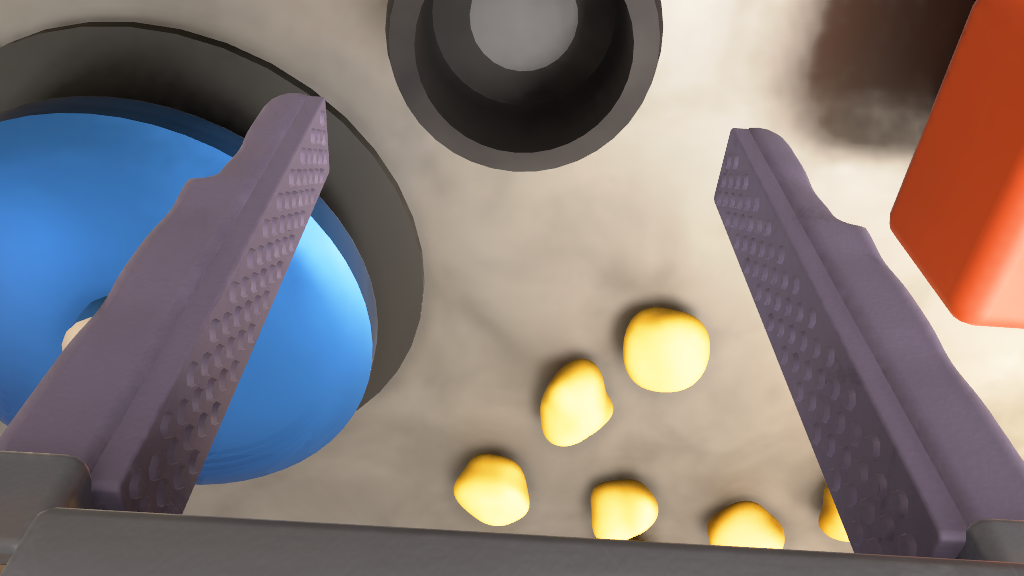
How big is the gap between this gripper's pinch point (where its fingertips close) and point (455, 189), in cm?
14.3

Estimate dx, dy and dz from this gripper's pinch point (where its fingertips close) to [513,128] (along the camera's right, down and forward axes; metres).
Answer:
(-0.003, -0.020, 0.077)

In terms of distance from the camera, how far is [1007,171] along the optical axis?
20.9cm

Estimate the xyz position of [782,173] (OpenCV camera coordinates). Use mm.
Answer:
(49, -21, 145)

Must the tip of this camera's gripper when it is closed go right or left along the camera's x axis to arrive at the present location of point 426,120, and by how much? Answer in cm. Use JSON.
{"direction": "left", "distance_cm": 2.7}

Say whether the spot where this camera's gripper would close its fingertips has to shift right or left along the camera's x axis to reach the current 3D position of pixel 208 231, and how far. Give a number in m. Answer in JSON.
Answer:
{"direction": "left", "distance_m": 0.046}

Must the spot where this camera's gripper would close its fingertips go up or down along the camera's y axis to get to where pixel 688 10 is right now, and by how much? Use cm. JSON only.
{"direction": "up", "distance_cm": 6.3}

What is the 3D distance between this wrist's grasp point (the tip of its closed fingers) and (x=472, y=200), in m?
0.14

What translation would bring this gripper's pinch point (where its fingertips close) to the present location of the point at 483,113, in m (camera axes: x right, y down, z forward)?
(-0.012, -0.025, 0.080)

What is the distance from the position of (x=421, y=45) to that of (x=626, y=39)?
58mm

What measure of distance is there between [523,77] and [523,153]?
0.105 ft

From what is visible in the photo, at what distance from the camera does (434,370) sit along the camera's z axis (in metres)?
0.36

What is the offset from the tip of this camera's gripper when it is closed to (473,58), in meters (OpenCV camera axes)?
(-0.015, -0.041, 0.079)

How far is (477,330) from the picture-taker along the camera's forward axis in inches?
13.61

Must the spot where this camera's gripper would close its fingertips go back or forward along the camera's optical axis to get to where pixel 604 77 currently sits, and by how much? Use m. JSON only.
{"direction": "forward", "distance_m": 0.075}

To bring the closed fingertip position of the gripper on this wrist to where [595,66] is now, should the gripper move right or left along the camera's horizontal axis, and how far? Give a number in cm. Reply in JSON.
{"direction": "right", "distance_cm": 2.3}

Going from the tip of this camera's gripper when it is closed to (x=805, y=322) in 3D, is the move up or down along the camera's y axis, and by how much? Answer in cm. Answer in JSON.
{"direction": "down", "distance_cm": 3.4}

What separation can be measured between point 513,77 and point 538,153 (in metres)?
0.03

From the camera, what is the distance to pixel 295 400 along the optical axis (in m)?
0.30

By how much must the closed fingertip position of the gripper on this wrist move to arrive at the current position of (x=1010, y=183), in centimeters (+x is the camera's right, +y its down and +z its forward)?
(12.6, 0.1, 4.3)
